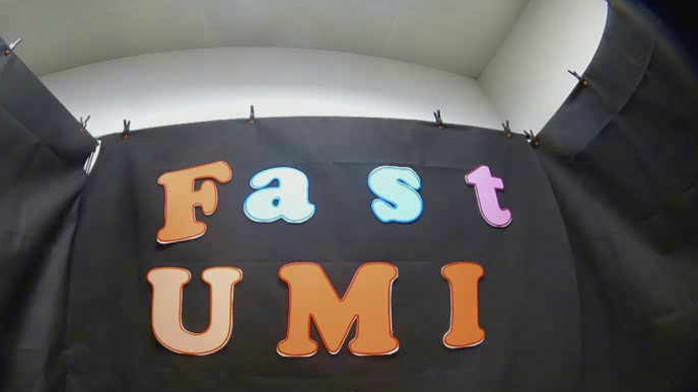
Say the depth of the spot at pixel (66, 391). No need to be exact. 52 centimetres
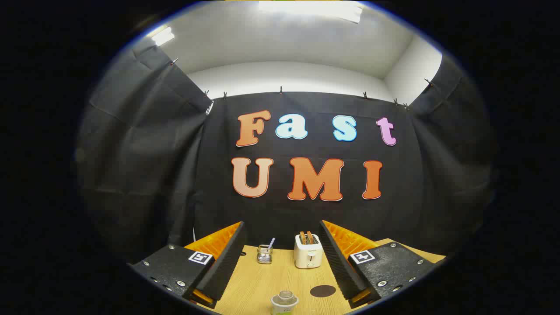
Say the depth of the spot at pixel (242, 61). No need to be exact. 213 centimetres
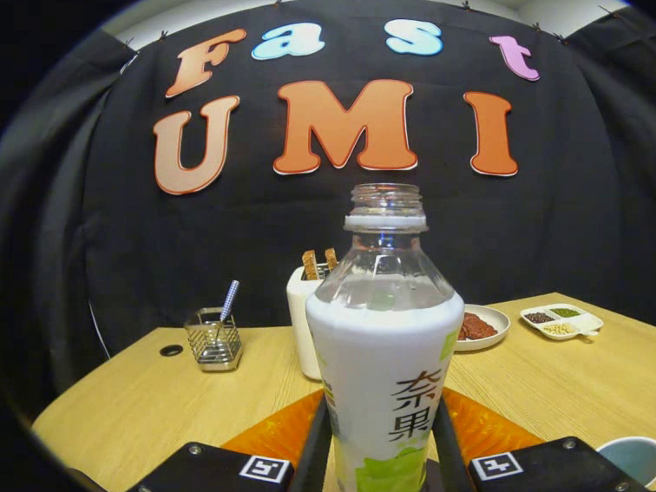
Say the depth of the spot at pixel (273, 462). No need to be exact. 6 centimetres
